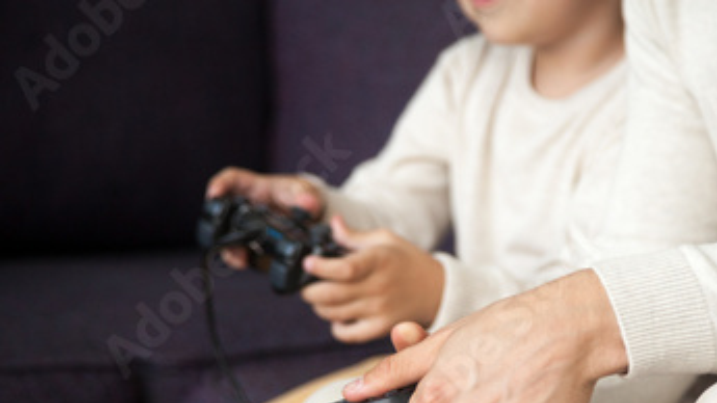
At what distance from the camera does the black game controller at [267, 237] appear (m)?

About 1.31 m.

